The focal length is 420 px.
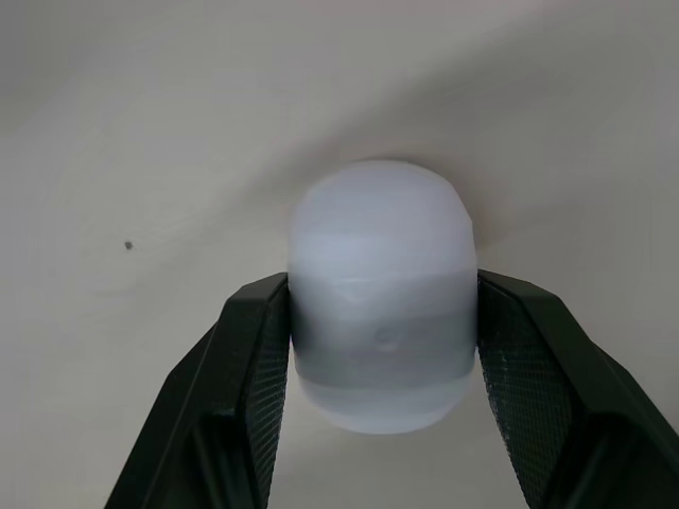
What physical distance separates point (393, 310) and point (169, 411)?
0.135 feet

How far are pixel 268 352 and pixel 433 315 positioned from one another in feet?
0.103

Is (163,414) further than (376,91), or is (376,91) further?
(376,91)

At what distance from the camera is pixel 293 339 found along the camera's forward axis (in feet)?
0.301

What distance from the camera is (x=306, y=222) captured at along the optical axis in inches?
3.39

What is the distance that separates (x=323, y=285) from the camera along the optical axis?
0.267ft

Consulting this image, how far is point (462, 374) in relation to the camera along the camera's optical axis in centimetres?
8.7

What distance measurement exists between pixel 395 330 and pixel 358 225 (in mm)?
21

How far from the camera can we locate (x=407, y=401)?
0.084 metres

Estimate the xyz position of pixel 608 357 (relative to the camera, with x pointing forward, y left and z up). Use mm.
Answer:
(64, -41, -16)

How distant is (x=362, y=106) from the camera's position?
0.102 meters

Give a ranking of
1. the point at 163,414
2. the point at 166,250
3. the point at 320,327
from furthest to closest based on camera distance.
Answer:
1. the point at 166,250
2. the point at 320,327
3. the point at 163,414

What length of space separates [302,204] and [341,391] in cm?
4.0

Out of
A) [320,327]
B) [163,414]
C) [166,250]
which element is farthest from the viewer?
[166,250]

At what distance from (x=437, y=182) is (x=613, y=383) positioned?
1.88 inches

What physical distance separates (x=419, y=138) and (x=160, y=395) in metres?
0.079

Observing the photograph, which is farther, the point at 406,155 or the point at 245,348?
the point at 406,155

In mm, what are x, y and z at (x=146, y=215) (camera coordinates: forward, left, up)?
(114, 54, 12)

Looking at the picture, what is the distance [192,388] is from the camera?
62mm

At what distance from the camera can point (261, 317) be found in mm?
73

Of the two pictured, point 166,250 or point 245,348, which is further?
point 166,250

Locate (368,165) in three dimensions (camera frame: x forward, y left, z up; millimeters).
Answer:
(93, -6, 20)

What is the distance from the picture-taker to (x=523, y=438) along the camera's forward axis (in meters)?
0.071
